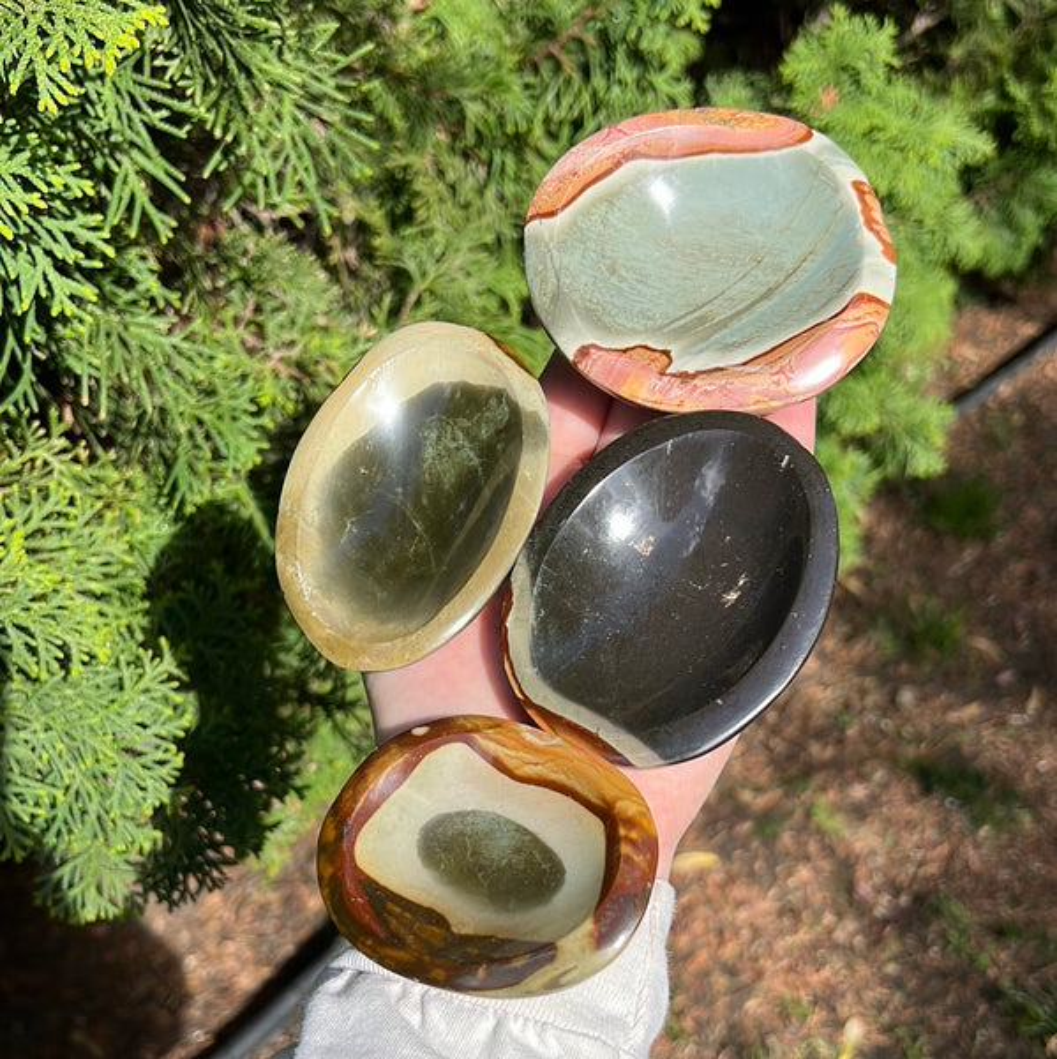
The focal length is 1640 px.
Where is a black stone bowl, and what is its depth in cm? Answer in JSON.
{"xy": [673, 588], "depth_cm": 32.7}
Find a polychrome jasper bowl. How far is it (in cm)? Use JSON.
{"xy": [708, 260], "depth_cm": 33.9}
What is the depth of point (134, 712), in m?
0.33
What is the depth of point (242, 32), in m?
0.31
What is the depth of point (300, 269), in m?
0.35
